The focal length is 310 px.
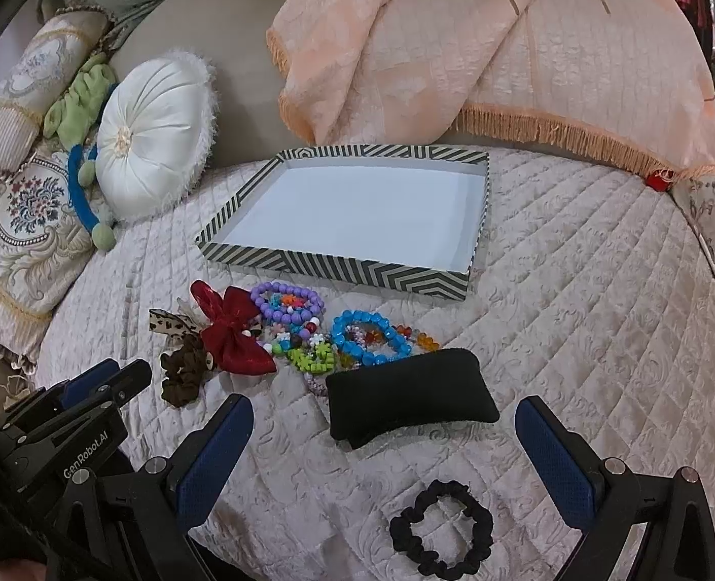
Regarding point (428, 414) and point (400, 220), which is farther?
point (400, 220)

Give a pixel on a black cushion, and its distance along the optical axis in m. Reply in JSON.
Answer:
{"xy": [406, 391], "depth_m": 0.183}

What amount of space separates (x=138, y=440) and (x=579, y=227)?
0.538m

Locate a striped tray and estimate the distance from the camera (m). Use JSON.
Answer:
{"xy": [325, 264], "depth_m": 0.291}

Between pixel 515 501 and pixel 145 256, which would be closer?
pixel 515 501

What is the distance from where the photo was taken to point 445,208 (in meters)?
0.349

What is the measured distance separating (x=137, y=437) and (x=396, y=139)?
0.540 meters

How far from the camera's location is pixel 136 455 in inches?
8.90

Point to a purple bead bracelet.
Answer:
[285, 299]

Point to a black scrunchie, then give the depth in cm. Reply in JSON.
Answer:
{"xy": [441, 528], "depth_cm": 15.0}

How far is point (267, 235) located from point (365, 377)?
257mm

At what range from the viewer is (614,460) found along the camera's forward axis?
0.176 feet

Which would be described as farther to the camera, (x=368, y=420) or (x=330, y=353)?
(x=330, y=353)

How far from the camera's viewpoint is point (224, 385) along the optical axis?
25.5 centimetres

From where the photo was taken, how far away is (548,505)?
13.9cm

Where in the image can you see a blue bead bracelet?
(370, 334)

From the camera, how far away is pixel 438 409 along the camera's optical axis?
0.575ft

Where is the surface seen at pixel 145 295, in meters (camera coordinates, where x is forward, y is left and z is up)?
(0.380, 0.308, -0.002)

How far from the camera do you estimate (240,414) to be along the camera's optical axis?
0.318 feet

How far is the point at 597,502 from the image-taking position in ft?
0.149

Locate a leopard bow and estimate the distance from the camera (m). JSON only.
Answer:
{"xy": [172, 322], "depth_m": 0.280}

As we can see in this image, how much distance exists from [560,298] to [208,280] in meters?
0.390

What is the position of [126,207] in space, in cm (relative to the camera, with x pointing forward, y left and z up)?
(52.3, 50.0, 18.7)
